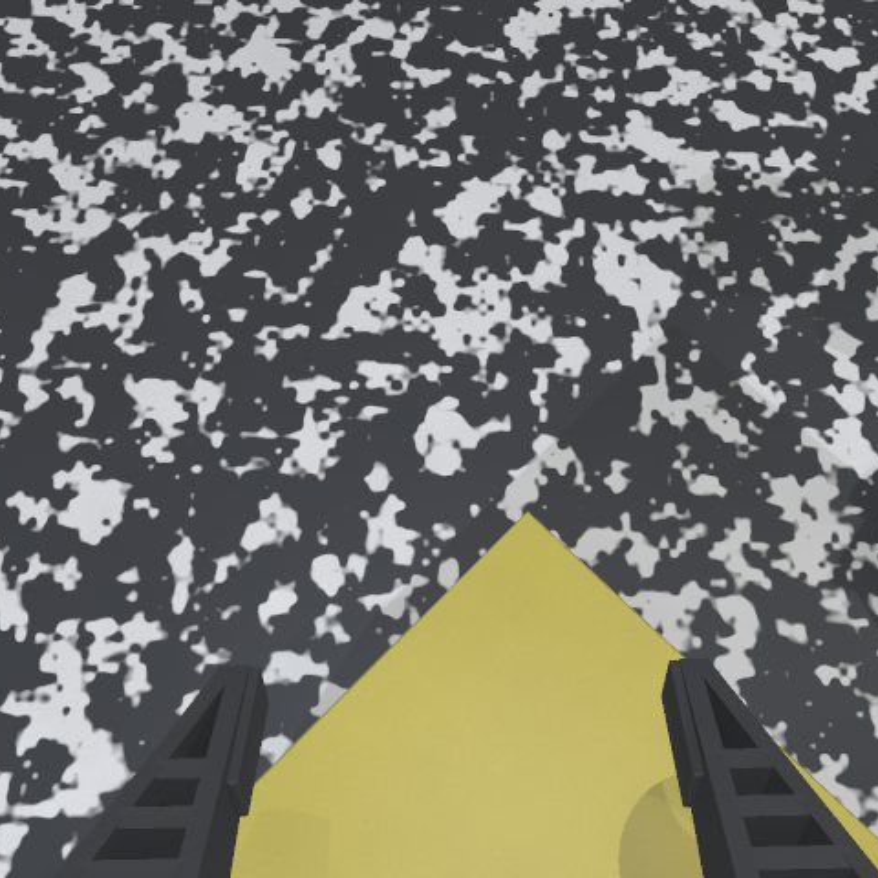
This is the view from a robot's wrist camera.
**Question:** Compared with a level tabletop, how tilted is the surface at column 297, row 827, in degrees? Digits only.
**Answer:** 0

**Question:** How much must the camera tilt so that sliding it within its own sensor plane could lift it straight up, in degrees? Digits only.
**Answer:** 69

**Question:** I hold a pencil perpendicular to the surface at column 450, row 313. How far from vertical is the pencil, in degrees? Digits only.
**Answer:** 0

